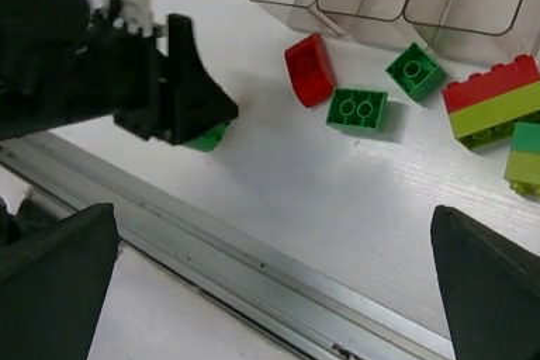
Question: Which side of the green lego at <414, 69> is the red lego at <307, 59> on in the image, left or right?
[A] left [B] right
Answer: A

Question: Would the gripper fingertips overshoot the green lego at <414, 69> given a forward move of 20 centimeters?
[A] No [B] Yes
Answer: A

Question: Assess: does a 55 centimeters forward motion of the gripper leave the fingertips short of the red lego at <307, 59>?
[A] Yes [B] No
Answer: B

